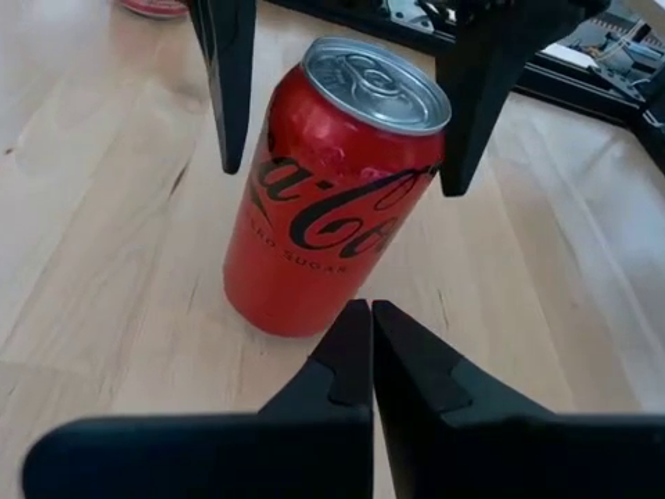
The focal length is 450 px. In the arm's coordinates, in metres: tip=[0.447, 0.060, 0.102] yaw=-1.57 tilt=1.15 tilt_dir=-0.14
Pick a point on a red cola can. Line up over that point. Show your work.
Red cola can: pixel (349, 147)
Going straight down, the gripper lands at: (275, 466)
Offset right in the image ≈ -0.008 m (measured in the arm's xy plane; from this camera angle, the point appears right of the landing spot)
Offset up in the image ≈ 0.049 m
Image right, in the arm's axes = (cos(yaw), sin(yaw)) = (cos(-1.57), sin(-1.57)) = (0.001, -1.000)
Image up, in the arm's axes = (-sin(yaw), cos(yaw)) = (1.000, 0.001)
Move = offset right × image right + offset up × image up = -0.008 × (0.001, -1.000) + 0.049 × (1.000, 0.001) = (0.049, 0.008) m
New position = tip + move = (0.447, 0.060) + (0.049, 0.008) = (0.496, 0.068) m
Length of the move = √(0.049² + 0.008²) = 0.050 m
Lined up before the move (within 0.02 m)? 0.050 ≥ 0.02, so no
